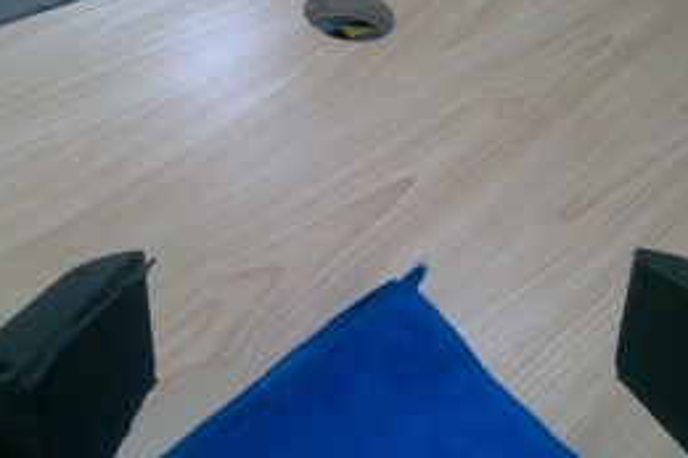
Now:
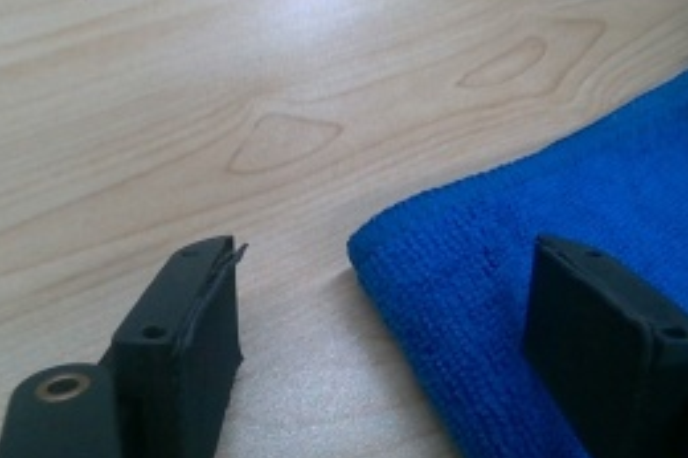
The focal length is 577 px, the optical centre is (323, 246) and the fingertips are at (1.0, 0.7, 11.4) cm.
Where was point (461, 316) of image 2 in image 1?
out of view
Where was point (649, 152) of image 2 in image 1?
[289, 413]
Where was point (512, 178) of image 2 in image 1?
out of view
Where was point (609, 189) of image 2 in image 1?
out of view
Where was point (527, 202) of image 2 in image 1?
out of view
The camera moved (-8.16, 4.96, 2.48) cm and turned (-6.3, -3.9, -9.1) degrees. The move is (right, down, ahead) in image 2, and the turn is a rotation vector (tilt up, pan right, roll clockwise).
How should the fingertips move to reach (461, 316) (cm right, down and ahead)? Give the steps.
Same point in image 1: out of view, so can't triangulate
Depth by eye ≈ 9.5 cm
Right of the camera = (x − centre x) × depth / focal length = (461 − 323) × 9.5 / 577 = 2.3 cm
Down from the camera = (y − centre y) × depth / focal length = (316 − 246) × 9.5 / 577 = 1.2 cm
From the fingertips = (right, down, depth) − fingertips = (2.3, 1.2, 9.5) − (1.0, 0.7, 11.4) = (1.3, 0.5, -1.9) cm
Between the fingers? yes
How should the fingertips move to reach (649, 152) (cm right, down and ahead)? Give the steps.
Same point in image 1: (289, 413)
Lens distortion: small
Without the rotation = (289, 413) rotated by (6.3, 3.9, 9.1) degrees = (308, 342)
Shift in x = 308 − 649 = -341 px
Pixels from centre = 308 − 323 = -15 px
Depth = (focal length × move right − pixels from centre × move ahead) / shift = (577 × (-8.16) − (-15) × 2.48) / (-341) = (-4708.32 − (-37.2)) / (-341) = -4671.12 / (-341) = 13.7 cm
Right of the camera = (x − centre x) × depth / focal length = (649 − 323) × 13.7 / 577 = 7.7 cm
Down from the camera = (y − centre y) × depth / focal length = (152 − 246) × 13.7 / 577 = -2.2 cm
From the fingertips = (right, down, depth) − fingertips = (7.7, -2.2, 13.7) − (1.0, 0.7, 11.4) = (6.7, -2.9, 2.3) cm
Between the fingers? no
